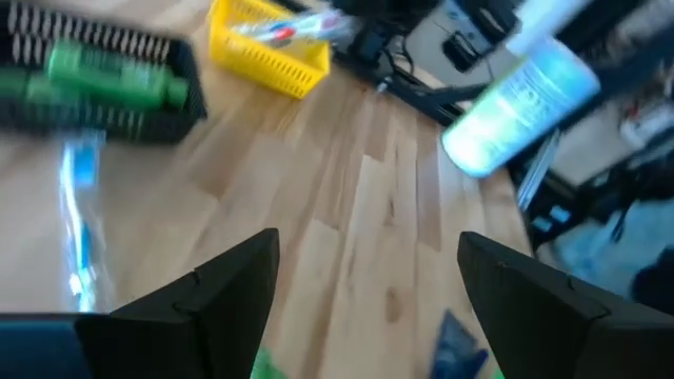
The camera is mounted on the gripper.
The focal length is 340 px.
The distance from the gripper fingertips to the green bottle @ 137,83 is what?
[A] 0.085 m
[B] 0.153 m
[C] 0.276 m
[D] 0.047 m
C
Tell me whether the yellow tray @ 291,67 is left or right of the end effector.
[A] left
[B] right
A
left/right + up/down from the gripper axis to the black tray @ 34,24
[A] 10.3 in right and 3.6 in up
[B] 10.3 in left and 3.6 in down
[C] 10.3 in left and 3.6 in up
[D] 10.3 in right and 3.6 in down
C
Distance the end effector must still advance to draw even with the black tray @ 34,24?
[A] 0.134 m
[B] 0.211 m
B
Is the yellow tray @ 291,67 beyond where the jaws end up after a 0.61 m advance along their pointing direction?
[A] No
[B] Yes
A
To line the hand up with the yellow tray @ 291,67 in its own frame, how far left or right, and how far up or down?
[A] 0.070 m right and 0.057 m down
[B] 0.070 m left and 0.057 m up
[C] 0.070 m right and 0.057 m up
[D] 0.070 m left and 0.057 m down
B
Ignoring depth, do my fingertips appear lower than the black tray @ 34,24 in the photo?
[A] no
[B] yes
B
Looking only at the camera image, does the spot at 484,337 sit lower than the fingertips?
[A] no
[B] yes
B
